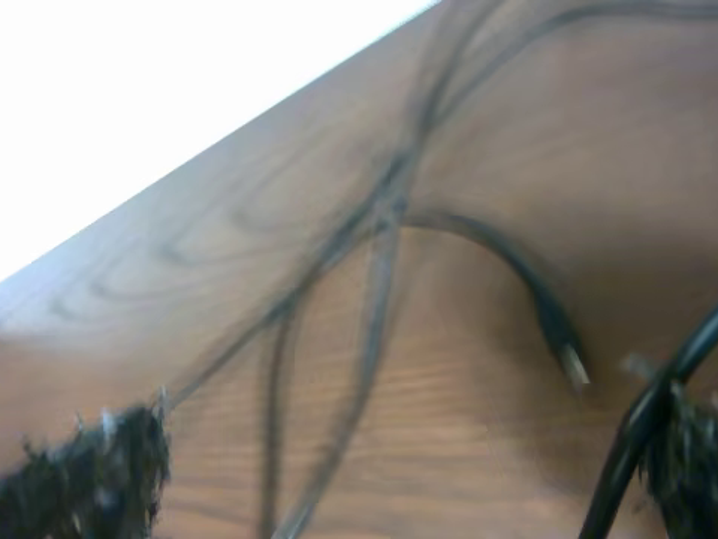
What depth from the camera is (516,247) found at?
0.195 metres

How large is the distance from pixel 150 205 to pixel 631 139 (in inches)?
16.19

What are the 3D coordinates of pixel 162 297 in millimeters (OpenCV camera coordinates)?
(-146, 21, 371)

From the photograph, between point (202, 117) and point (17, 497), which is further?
point (202, 117)

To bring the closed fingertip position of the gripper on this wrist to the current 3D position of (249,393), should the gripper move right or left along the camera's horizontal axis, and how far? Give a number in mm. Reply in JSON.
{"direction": "left", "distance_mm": 63}

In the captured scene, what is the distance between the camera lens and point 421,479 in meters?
0.180

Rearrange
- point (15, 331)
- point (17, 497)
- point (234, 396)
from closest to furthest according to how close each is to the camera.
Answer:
point (17, 497), point (234, 396), point (15, 331)

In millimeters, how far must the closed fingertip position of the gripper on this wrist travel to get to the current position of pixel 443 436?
95

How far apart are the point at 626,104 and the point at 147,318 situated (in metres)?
0.338

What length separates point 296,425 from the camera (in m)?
0.230

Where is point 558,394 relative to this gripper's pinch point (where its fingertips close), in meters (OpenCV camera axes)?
(0.063, 0.008, 0.066)

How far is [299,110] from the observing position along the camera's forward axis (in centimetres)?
35.9

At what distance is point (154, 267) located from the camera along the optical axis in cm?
40.1

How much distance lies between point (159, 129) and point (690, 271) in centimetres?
40.5

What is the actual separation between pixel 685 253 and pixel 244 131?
33.8cm

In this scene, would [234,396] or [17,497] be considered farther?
[234,396]

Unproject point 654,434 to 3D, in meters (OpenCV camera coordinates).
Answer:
(0.054, 0.030, 0.084)

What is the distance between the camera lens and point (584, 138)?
19.6cm

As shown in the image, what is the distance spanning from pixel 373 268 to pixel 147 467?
0.533ft

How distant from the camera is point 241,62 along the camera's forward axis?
0.356 meters

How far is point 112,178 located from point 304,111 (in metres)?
0.237

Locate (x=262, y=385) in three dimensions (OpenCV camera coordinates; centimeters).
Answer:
(-5.0, 6.1, 25.8)

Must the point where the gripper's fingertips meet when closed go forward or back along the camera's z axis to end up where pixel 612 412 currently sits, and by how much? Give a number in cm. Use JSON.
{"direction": "forward", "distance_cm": 5.3}

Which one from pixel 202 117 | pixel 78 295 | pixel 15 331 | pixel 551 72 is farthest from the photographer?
pixel 15 331

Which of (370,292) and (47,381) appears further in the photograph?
(47,381)

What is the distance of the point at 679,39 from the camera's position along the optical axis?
0.187 meters

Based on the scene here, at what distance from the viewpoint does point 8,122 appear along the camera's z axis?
16.71 inches
